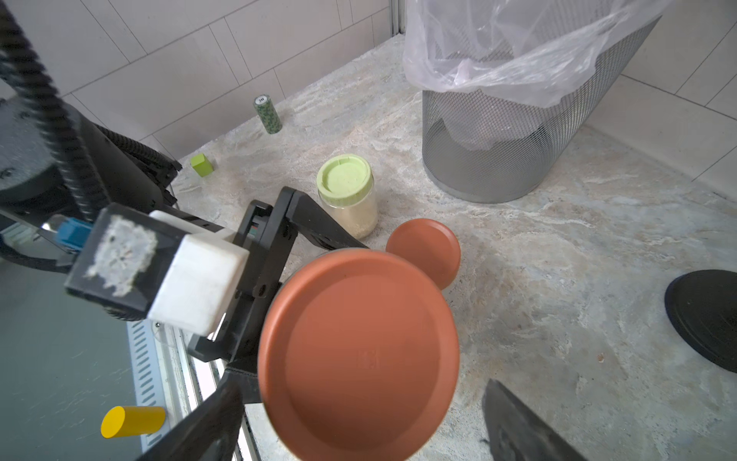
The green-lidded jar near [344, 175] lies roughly 323mm from the fingertips.
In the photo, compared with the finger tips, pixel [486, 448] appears lower.
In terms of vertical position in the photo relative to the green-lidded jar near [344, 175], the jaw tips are further down.
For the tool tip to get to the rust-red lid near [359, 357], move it 0mm right, 3mm up and 11mm forward.
